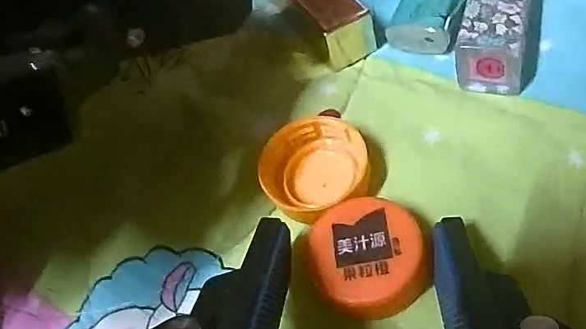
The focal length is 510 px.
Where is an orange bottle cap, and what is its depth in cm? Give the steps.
Position in the image: (367, 256)
Opposite edges: (311, 273), (424, 242)
Apparent size = √((424 - 311)² + (273 - 242)²) = 117 px
Real size ≈ 2.8 cm
Depth = focal length × real size / apparent size = 510 × 2.8 / 117 = 12.2 cm
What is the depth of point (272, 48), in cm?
18.5
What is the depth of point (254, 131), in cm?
16.2
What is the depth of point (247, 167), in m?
0.153
